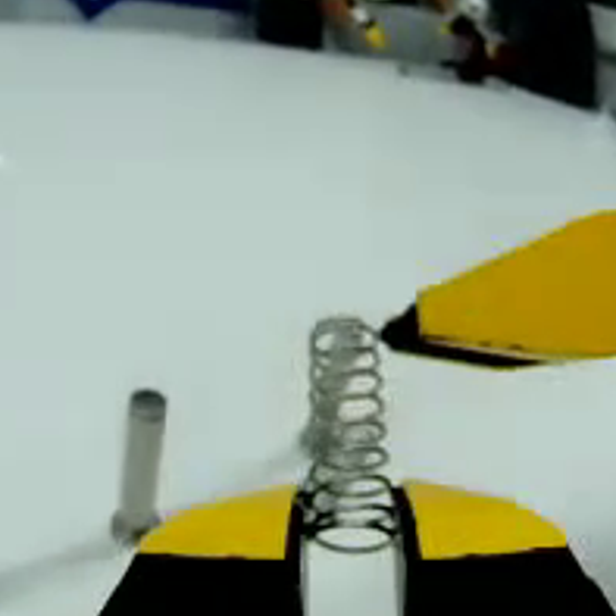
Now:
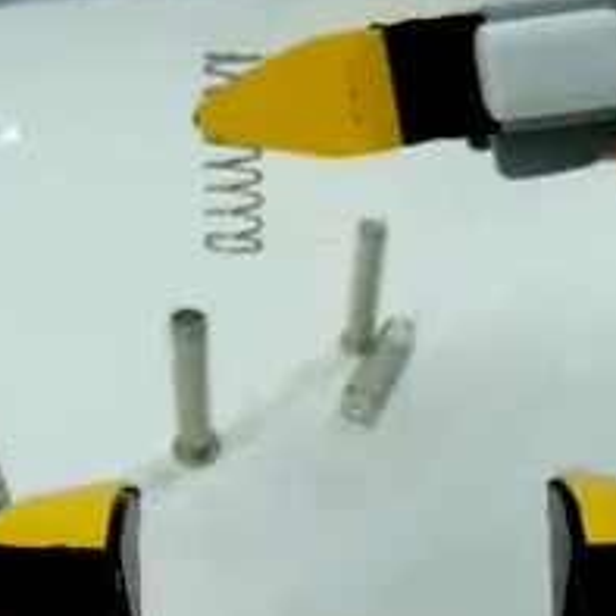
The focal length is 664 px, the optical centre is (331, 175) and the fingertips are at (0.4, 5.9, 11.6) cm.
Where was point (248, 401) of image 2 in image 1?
[191, 489]
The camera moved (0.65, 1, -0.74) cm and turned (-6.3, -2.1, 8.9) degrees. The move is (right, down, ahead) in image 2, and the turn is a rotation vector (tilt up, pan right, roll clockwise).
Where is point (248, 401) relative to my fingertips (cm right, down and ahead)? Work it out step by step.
Match in image 1: (191, 489)
Lens distortion: too large to triangulate
Estimated depth ≈ 24.0 cm
Right of the camera ≈ -3.2 cm
Down from the camera ≈ 8.6 cm
From the fingertips = (right, down, depth) - fingertips = (-3.2, 8.6, 24.0) - (0.4, 5.9, 11.6) = (-3.6, 2.7, 12.4) cm
Would closing now pinch that exact spot? no
